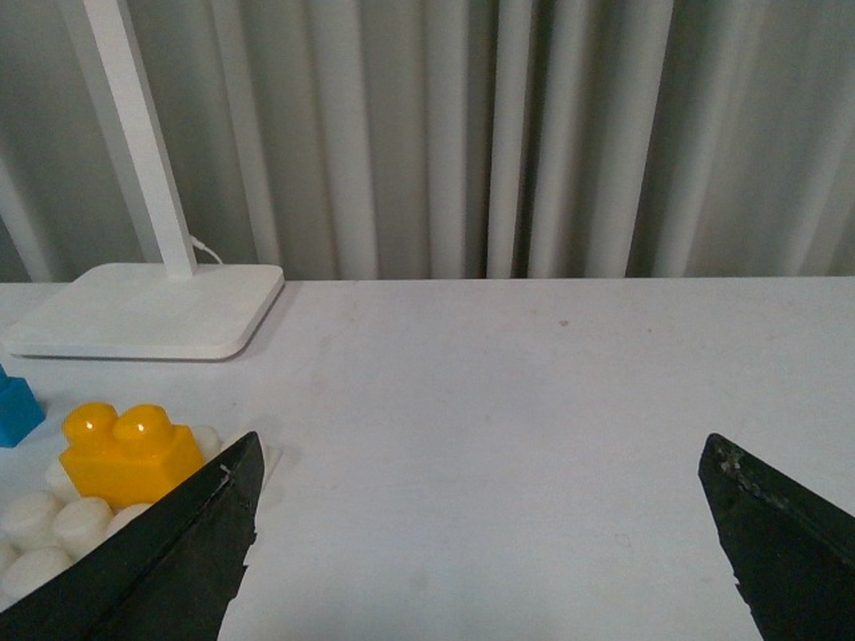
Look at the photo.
[INFO] in-plane offset from the tool axis to the yellow block (cm; use signs: + is right and down): -16.0, +12.1
[INFO] forward distance from fingertips along the gripper's axis to the yellow block (cm): 11.9
[INFO] the blue brick lateral offset relative to the gripper (cm; count right as positive): -28.7
[INFO] estimated depth of the blue brick (cm): 36.0
